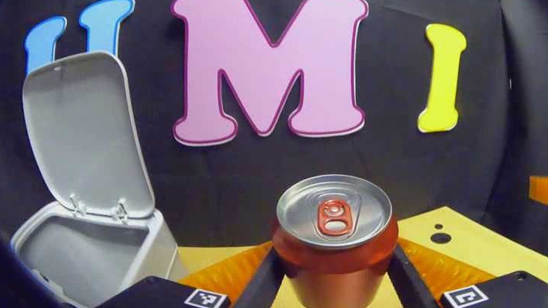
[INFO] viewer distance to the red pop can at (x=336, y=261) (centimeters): 9.4
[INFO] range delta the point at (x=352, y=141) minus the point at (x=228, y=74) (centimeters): 7.9
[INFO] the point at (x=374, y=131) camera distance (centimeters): 46.2
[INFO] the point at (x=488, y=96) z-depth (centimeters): 46.0
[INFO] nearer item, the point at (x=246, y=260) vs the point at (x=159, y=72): point at (x=246, y=260)
